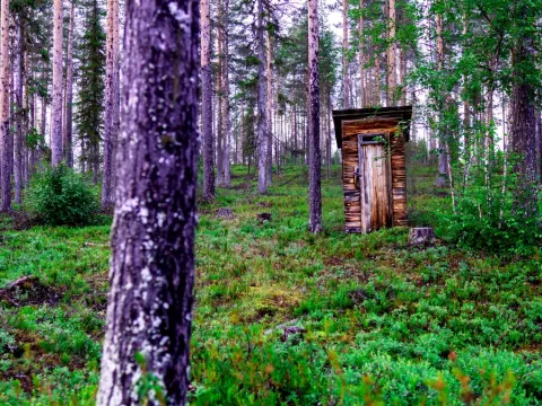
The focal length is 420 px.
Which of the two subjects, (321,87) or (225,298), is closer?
(225,298)

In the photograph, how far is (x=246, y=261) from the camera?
11.1 metres

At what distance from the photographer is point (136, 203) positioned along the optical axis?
8.66 ft

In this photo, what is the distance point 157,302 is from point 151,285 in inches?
4.5

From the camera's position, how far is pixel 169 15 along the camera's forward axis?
8.80 feet

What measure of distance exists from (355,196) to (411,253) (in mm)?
3750

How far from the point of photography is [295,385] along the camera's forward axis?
420 cm

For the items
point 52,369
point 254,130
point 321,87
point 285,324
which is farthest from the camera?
point 321,87

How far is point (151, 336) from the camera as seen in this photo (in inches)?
104

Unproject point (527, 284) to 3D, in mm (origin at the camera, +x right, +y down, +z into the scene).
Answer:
(5076, 1628, 8760)

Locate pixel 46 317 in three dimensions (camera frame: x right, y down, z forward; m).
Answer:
(-3.61, 1.85, 6.47)

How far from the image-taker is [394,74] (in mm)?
29865

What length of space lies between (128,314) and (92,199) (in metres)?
14.5

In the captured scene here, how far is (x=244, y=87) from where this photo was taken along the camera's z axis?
26.5 m

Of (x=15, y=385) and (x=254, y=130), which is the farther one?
(x=254, y=130)

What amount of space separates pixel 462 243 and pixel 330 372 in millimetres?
7792

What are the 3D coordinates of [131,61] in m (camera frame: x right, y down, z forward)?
(-0.92, -0.94, 2.70)

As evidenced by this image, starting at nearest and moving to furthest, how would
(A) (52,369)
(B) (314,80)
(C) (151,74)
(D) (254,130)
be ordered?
(C) (151,74)
(A) (52,369)
(B) (314,80)
(D) (254,130)

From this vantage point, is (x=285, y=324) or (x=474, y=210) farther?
(x=474, y=210)

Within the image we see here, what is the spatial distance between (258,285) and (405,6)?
1071 centimetres

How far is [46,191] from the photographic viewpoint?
1476cm

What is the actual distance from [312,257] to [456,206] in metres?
4.28

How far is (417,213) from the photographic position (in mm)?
16722
